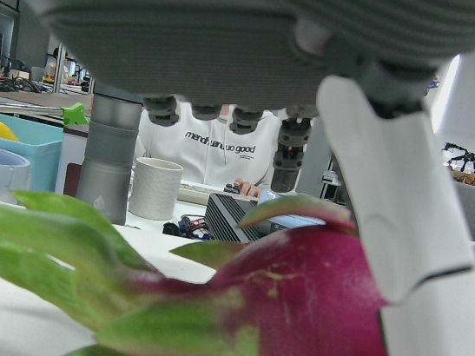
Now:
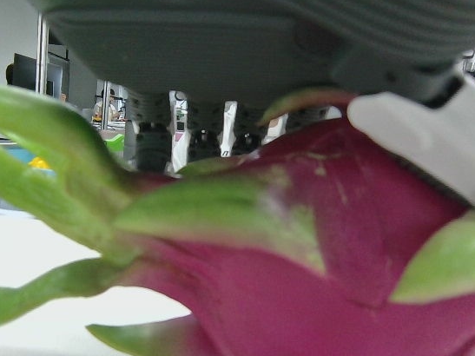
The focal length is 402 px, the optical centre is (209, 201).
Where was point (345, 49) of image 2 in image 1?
on the gripper
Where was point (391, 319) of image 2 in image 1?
out of view
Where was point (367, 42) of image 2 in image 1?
on the gripper
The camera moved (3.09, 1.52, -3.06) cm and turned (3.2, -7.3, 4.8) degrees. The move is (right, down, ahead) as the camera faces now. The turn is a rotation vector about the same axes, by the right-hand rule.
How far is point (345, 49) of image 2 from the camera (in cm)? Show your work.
In image 1: it moves with the camera, so can't triangulate
Estimated depth ≈ 7.0 cm
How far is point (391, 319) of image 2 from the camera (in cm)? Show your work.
In image 1: out of view, so can't triangulate
Estimated depth ≈ 9.0 cm
